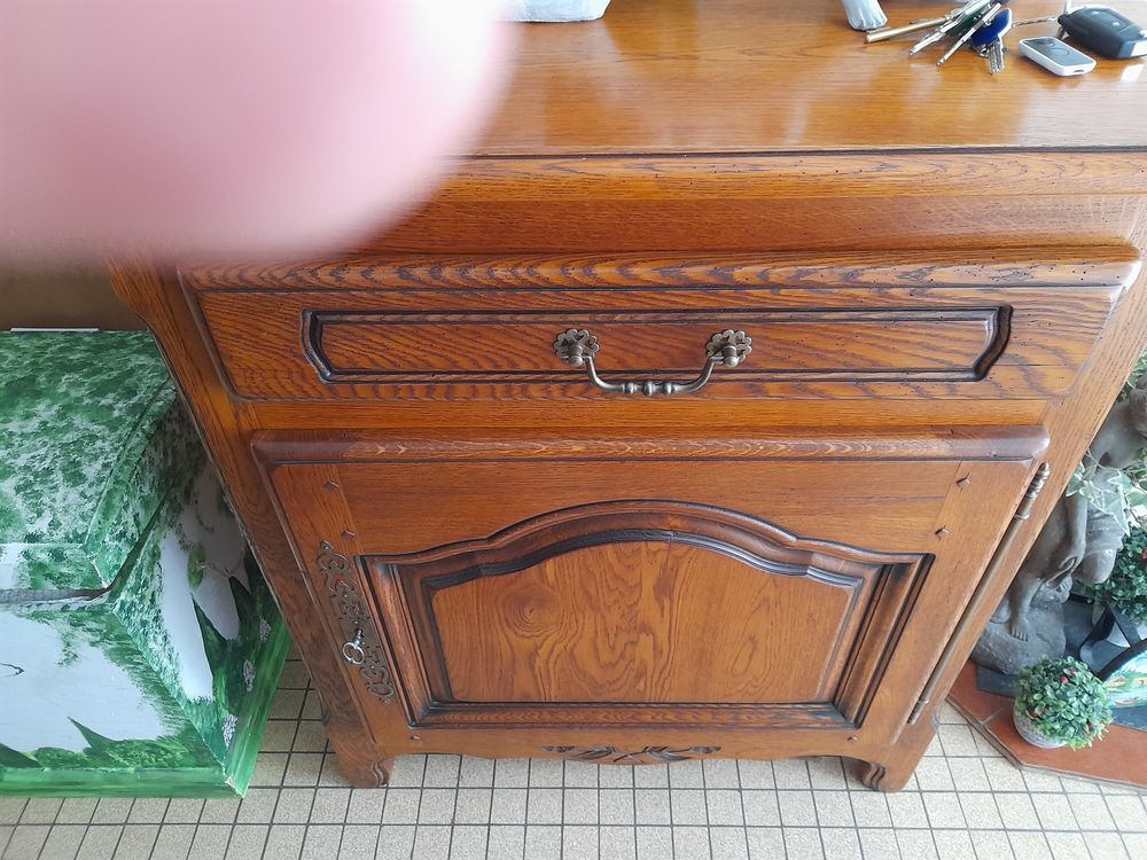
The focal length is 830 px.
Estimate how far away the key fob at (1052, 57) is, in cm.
62.7
